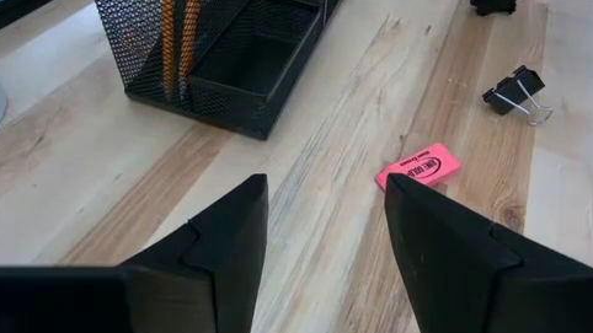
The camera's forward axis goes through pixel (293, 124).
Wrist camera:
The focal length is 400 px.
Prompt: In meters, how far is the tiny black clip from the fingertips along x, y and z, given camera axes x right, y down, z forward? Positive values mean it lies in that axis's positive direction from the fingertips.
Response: (0.141, -0.044, 0.155)

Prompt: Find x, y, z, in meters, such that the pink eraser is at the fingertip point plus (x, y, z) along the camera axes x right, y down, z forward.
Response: (0.072, 0.005, 0.128)

